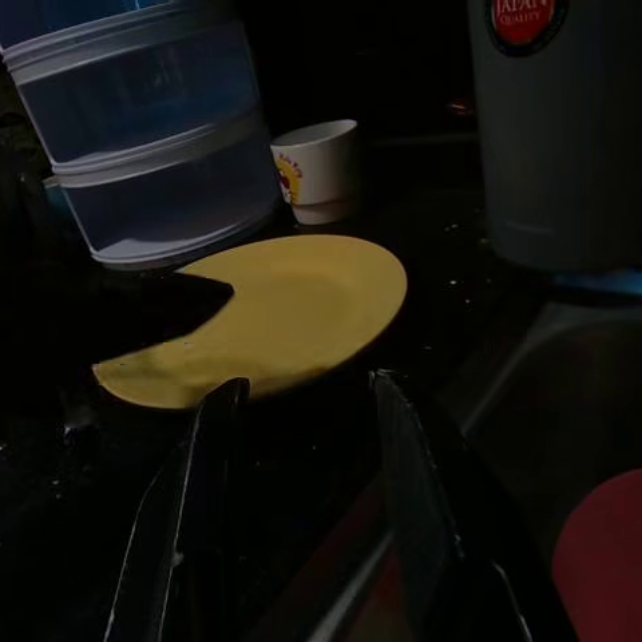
In the camera's frame, with x forward, y left, z up, what is the (x, y, z) position of the small cup in cm?
(48.4, -4.4, 13.8)
